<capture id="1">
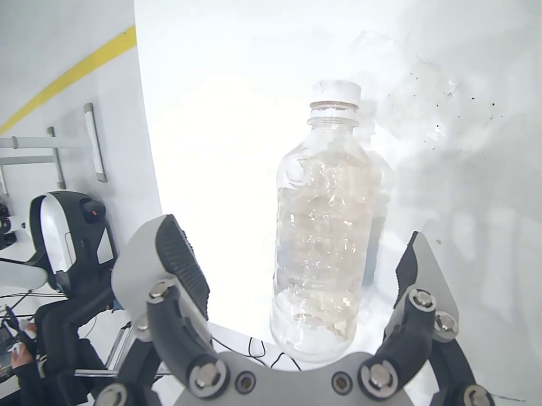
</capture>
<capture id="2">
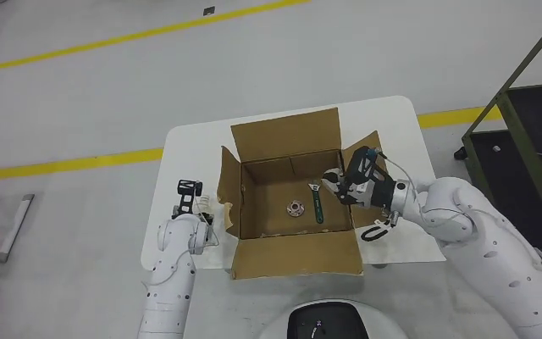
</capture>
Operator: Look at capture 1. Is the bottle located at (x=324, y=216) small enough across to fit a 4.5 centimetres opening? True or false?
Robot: False.
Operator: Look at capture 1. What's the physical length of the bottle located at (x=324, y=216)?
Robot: 18.1 centimetres.
